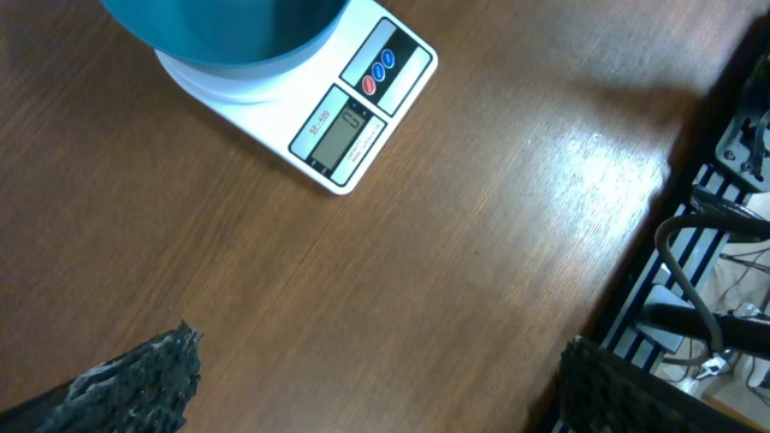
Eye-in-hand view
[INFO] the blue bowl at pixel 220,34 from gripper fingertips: 290 millimeters
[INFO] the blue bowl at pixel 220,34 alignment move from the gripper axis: left: 125 millimeters, up: 67 millimeters
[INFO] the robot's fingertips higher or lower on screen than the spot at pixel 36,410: higher
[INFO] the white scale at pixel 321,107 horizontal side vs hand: left
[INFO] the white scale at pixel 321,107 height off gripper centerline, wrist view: up: 12 millimeters
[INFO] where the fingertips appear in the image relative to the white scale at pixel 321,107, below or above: below
